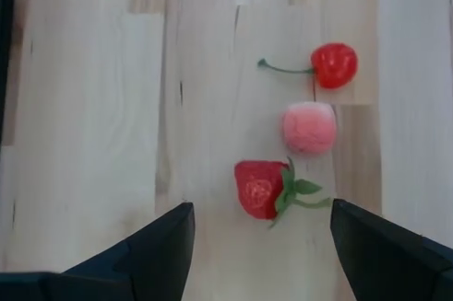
Question: How far off is the red cherry from whoever took this picture?
Answer: It's about 16 cm away.

Question: What gripper opening do I need for the pink round fruit?
Answer: roughly 3 cm

Question: Quick check: how far is the red strawberry at column 260, row 189 from the pink round fruit at column 309, row 128?
Answer: About 4 cm, straight-line.

